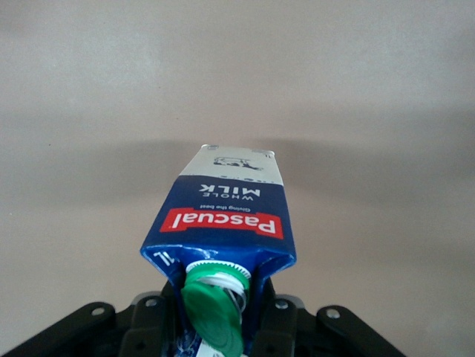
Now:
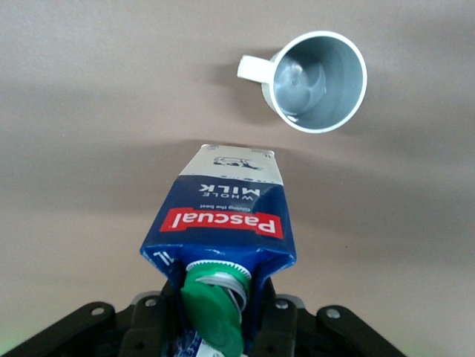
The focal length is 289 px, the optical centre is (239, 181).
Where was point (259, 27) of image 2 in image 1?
[413, 67]
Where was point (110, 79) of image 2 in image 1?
[303, 115]
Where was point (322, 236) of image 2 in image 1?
[456, 215]
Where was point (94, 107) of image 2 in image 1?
[290, 136]
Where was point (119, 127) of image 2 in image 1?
[307, 149]
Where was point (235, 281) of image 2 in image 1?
moved
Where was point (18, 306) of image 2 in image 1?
hidden
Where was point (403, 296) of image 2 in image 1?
out of view
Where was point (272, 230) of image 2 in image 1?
moved
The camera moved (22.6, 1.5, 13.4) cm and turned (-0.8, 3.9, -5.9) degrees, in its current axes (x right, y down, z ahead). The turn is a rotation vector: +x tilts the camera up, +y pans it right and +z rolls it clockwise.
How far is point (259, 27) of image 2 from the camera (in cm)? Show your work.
In image 1: (413, 67)
Lens distortion: small
With the camera's turn undone = (413, 67) rotated by (0.8, -3.9, 5.9) degrees = (398, 84)
Parallax in x = 398 - 259 = 139 px
Pixels from centre = 398 - 239 = 159 px
Depth = (focal length * move right - pixels from centre * move ahead) / parallax = (289 * 22.6 - 159 * 13.4) / 139 = (6531.4 - 2130.6) / 139 = 4400.8 / 139 = 31.7 cm
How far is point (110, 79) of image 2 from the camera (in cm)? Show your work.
In image 1: (303, 115)
Lens distortion: small
With the camera's turn undone = (303, 115) rotated by (0.8, -3.9, 5.9) degrees = (289, 118)
Parallax in x = 289 - 110 = 179 px
Pixels from centre = 289 - 239 = 50 px
Depth = (focal length * move right - pixels from centre * move ahead) / parallax = (289 * 22.6 - 50 * 13.4) / 179 = (6531.4 - 670) / 179 = 5861.4 / 179 = 32.7 cm
